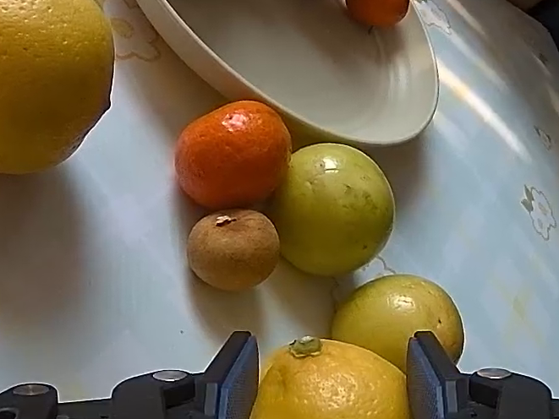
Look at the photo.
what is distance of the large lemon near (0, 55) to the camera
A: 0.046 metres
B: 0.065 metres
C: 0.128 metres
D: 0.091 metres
C
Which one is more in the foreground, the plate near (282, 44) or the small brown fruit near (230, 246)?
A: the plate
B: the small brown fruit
B
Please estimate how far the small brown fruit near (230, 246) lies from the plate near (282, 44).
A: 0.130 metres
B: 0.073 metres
A
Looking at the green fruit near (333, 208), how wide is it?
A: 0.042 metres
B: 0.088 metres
A
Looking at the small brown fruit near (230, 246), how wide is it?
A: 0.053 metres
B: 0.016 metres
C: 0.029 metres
C
